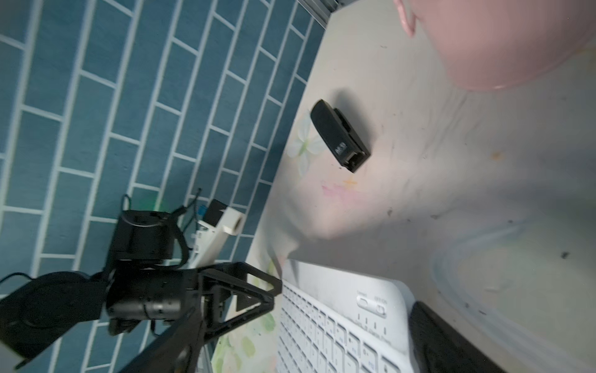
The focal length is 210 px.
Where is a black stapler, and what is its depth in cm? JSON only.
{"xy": [338, 139], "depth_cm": 24.6}
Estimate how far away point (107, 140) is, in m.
0.305
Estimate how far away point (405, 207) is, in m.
0.201
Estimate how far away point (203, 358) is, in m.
0.476
